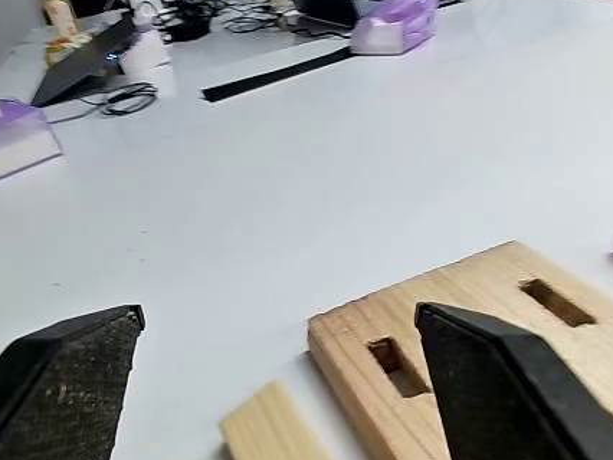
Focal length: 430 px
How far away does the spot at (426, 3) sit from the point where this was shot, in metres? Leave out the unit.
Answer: 0.688
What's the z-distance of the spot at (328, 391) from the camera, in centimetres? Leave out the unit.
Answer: 19.6
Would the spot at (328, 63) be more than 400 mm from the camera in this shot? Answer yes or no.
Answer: Yes
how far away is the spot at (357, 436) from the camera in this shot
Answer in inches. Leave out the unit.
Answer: 6.9
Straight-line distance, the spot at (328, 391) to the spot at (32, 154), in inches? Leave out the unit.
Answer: 18.3
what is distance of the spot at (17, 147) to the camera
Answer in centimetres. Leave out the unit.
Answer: 47.8
